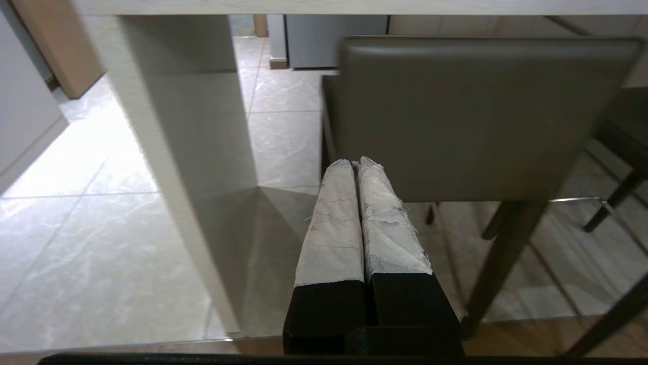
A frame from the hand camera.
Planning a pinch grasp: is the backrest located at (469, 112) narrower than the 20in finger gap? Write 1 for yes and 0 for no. 1
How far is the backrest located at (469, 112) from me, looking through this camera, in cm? around 44cm
